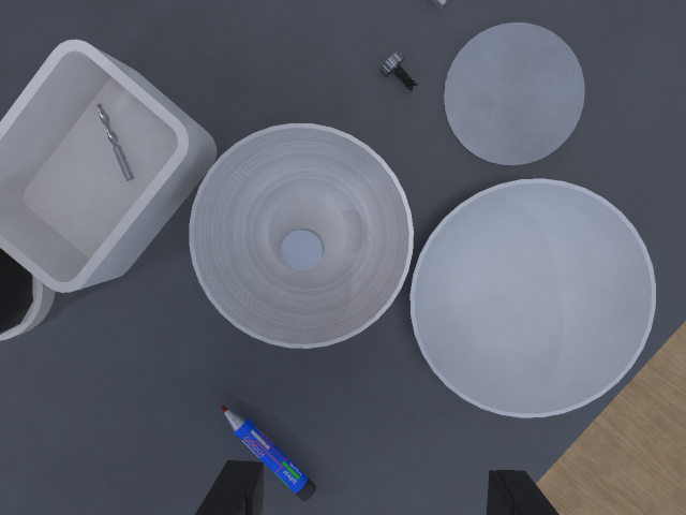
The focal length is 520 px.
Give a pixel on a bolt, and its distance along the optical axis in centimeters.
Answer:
[398,71], 38.4 centimeters

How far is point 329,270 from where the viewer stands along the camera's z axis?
1.346ft

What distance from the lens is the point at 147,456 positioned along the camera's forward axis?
17.24 inches

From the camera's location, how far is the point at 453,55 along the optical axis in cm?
39.3

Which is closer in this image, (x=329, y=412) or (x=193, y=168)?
(x=193, y=168)

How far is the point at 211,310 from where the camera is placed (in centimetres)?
42.2

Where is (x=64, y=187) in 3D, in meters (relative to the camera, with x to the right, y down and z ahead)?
(-0.221, -0.056, 0.413)

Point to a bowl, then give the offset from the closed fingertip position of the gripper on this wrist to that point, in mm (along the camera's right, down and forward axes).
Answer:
(285, 200), offset (-54, -111, 257)

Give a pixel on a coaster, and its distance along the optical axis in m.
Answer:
[513, 93], 0.390 m

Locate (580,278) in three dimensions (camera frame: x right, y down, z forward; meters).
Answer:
(0.182, 0.016, 0.398)

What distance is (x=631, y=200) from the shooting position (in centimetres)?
39.9

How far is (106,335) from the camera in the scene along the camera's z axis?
1.404 feet

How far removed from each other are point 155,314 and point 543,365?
1.015ft

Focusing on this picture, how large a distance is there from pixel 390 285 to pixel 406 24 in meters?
0.197

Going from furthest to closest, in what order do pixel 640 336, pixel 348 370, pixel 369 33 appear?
1. pixel 348 370
2. pixel 369 33
3. pixel 640 336

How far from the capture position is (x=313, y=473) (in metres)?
0.434

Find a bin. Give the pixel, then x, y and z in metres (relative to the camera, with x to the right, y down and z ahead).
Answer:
(83, 170), at (-0.205, -0.069, 0.411)

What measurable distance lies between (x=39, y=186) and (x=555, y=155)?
405 millimetres

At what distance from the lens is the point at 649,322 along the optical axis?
359mm

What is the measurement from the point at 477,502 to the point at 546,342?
0.479 feet

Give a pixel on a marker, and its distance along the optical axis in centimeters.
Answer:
[270, 455], 41.7 centimeters

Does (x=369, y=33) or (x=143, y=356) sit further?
(x=143, y=356)

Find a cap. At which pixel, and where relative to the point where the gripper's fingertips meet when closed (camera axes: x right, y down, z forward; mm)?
[302,249], offset (-39, -72, 239)
